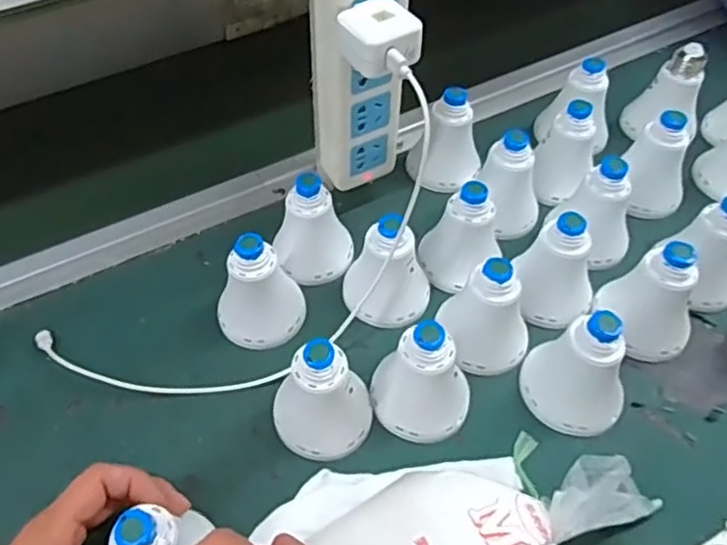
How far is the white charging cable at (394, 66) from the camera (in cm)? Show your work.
Edges: (68, 370), (420, 83)
Physical span: about 28.7 cm
Apparent span = sqrt((420 - 68)^2 + (370 - 83)^2) = 454 px
Focal length: about 640 px
Distance from the camera = focal length * physical span / apparent span = 640 * 28.7 / 454 = 40.5 cm
